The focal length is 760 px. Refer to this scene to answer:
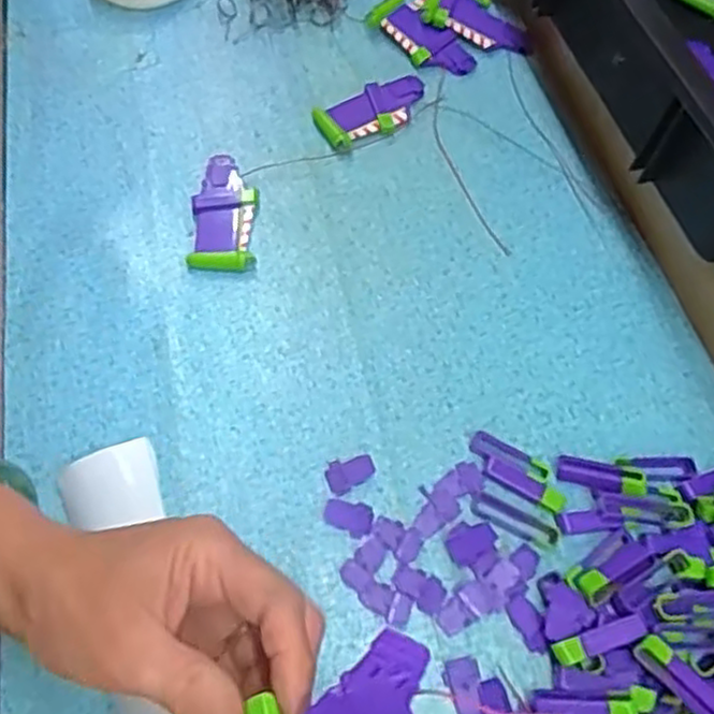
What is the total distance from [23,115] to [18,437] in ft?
0.81

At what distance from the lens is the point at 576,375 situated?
47.8 centimetres

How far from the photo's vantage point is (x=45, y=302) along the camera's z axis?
0.46 meters

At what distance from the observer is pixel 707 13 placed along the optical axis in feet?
1.70

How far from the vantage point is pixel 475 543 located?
43.0 cm

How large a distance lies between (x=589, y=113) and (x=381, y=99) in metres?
0.15

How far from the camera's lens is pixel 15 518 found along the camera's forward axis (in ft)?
1.09

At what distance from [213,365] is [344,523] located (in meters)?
0.12

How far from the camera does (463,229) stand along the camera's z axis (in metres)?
0.51

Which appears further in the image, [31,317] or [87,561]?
[31,317]

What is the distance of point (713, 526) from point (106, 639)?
31.4 centimetres

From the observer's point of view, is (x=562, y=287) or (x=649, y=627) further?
(x=562, y=287)

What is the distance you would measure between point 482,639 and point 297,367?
17.1 cm

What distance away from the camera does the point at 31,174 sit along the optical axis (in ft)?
1.66

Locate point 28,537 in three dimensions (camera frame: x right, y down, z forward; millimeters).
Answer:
(-136, 72, 322)

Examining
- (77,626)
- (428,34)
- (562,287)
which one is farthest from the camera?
(428,34)

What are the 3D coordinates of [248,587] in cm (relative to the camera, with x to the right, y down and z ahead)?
(-4.1, 8.2, 29.6)

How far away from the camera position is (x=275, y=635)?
0.943ft

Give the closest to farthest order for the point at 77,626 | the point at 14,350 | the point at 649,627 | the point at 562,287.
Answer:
the point at 77,626
the point at 649,627
the point at 14,350
the point at 562,287

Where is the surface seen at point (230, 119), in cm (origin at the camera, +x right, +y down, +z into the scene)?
(-9.4, -17.7, 53.3)

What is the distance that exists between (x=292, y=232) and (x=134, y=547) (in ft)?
0.83

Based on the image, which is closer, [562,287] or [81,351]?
[81,351]

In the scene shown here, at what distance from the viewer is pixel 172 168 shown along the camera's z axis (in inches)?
20.23
